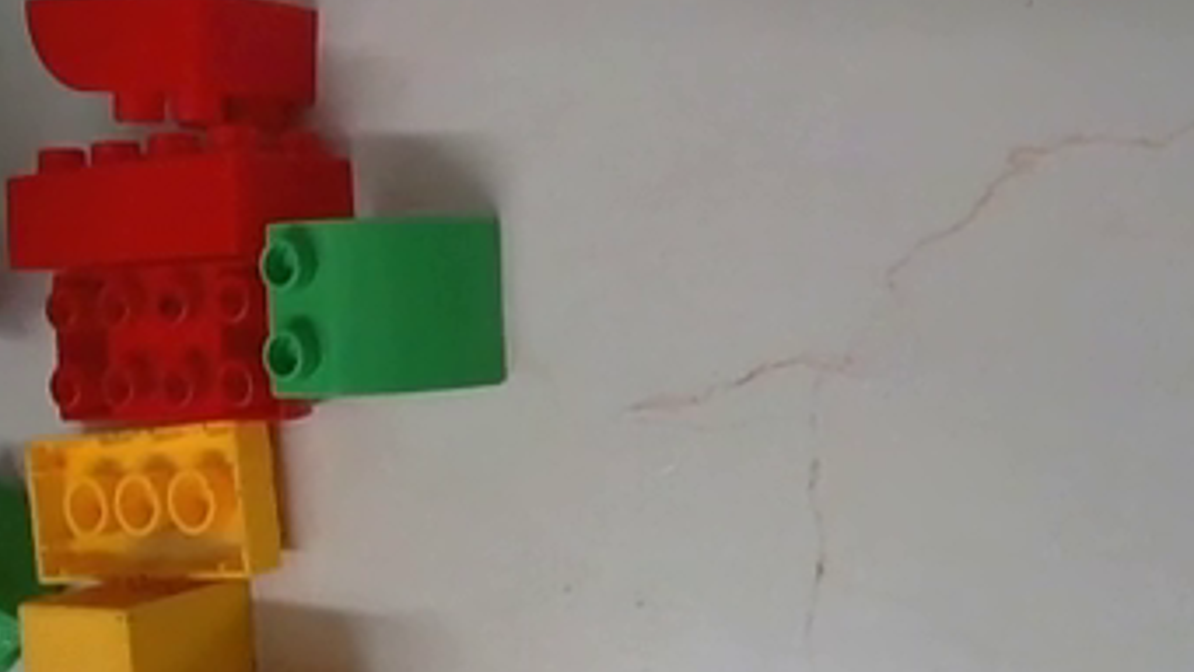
A vertical line sweeps across the photo from left to right. Which does it reach last, the yellow brick at <127, 645> or the green lego at <383, 299>?
A: the green lego
B: the yellow brick
Answer: A
Suppose the green lego at <383, 299> is to be moved into the yellow brick at <127, 645>'s column of the photo. Is the needed shift toward the right?
A: yes
B: no
Answer: B
Cutting away the image from the bottom up, is the yellow brick at <127, 645> gone before the green lego at <383, 299>?
A: yes
B: no
Answer: A
